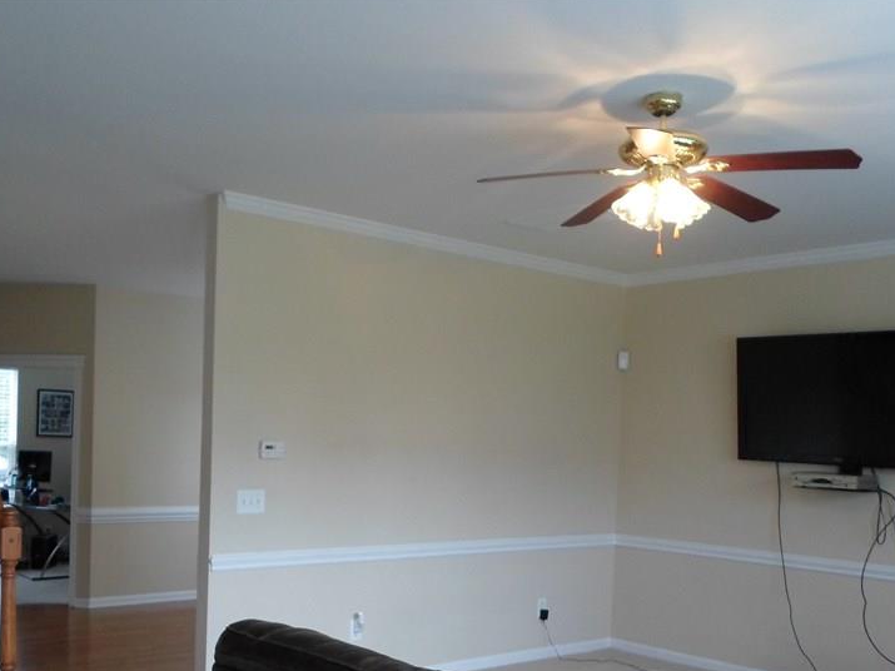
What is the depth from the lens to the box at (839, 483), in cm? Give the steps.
Edges: (790, 480), (877, 482)
Actual size across the view ≈ 50.8 cm
Size in the image = √((877 - 790)² + (482 - 480)²) = 87 px
Focal length ≈ 930 px
Depth = focal length · actual size / size in the image = 930 · 50.8 / 87 = 543.0 cm
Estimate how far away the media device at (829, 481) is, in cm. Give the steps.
Edges: (790, 481), (877, 482)
Actual size across the view ≈ 50.7 cm
Size in the image = √((877 - 790)² + (482 - 481)²) = 87 px
Depth = focal length · actual size / size in the image = 930 · 50.7 / 87 = 542.0 cm
